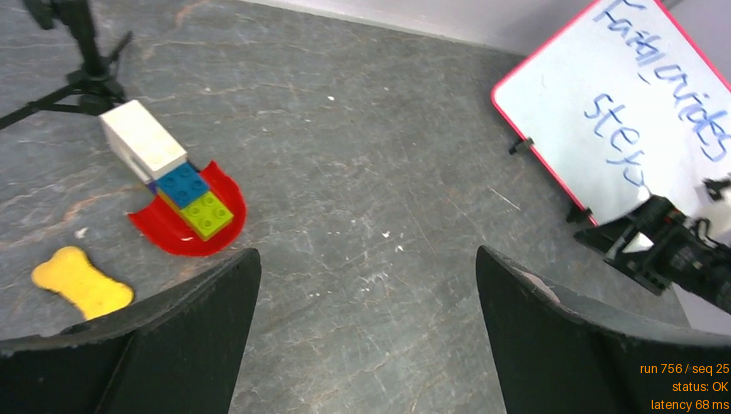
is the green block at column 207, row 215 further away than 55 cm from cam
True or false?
False.
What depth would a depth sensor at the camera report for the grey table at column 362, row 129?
It's about 51.8 cm away.
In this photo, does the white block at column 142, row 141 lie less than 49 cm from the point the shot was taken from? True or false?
True.
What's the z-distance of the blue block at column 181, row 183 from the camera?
33.4 cm.
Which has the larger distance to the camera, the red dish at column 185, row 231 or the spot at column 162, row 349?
That would be the red dish at column 185, row 231.
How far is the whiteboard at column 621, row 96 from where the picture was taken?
60.8 cm.
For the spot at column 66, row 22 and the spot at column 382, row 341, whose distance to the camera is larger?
The farther one is the spot at column 382, row 341.
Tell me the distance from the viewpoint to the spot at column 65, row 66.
Around 38.1 cm.
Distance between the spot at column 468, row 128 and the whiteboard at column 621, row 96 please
Just about 25.7 cm.
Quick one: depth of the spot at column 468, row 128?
Roughly 61.4 cm.
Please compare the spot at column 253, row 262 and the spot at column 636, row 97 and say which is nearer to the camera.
Pretty sure it's the spot at column 253, row 262.
